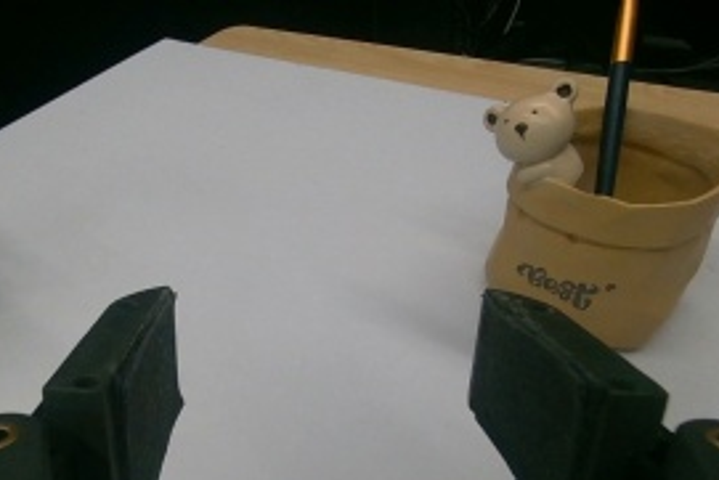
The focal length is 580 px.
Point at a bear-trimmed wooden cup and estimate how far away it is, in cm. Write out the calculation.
Position in the image: (598, 255)
Endpoints: (551, 180), (700, 255)
Span in the image = √((700 − 551)² + (255 − 180)²) = 167 px
Physical span ≈ 6.2 cm
Depth = focal length × physical span / span in the image = 580 × 6.2 / 167 = 21.5 cm
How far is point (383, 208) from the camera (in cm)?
35.4
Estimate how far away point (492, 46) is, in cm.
183.8
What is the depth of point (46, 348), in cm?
32.3
